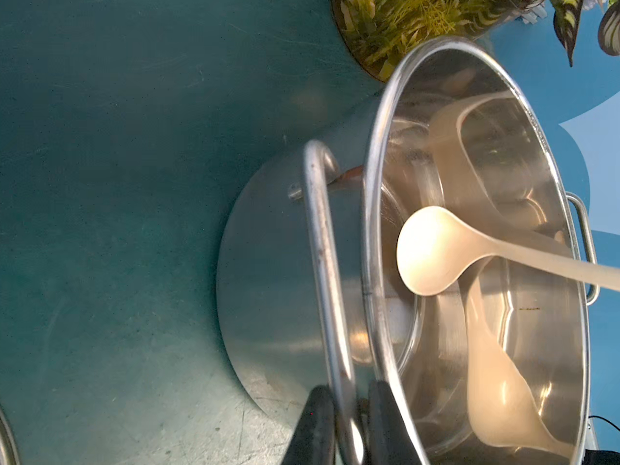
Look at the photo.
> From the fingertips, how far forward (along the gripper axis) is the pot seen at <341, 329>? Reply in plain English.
The approach-axis offset between the TCP and the pot seen at <341, 329> is 1 cm.
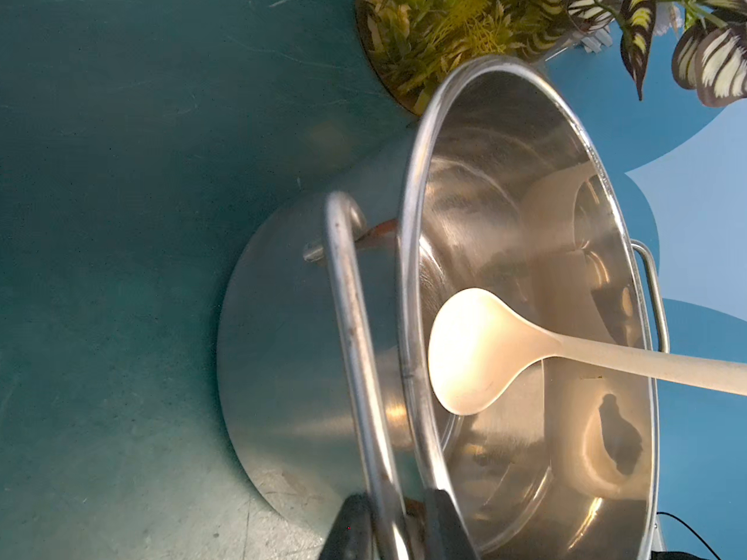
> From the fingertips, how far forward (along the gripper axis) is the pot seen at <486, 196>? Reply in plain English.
The approach-axis offset between the TCP and the pot seen at <486, 196> is 21 cm.
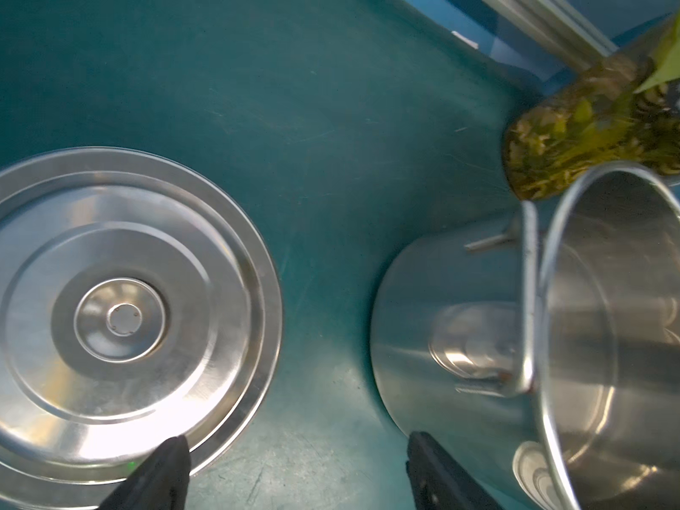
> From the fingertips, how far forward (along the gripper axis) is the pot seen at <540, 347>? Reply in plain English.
The approach-axis offset between the TCP and the pot seen at <540, 347> is 5 cm.
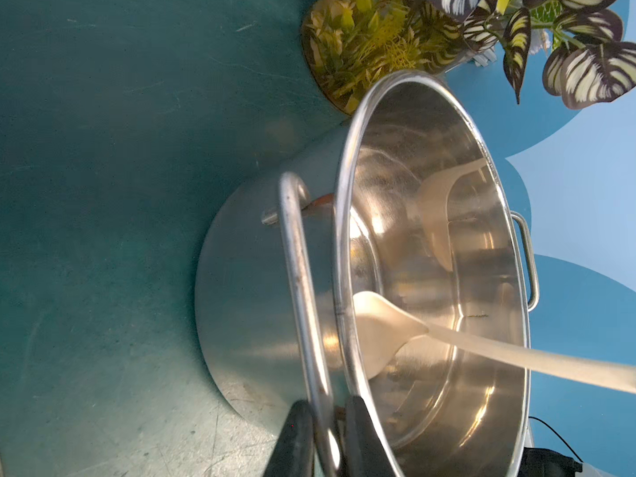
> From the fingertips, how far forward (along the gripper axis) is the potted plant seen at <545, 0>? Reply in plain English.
The approach-axis offset between the TCP and the potted plant is 20 cm.
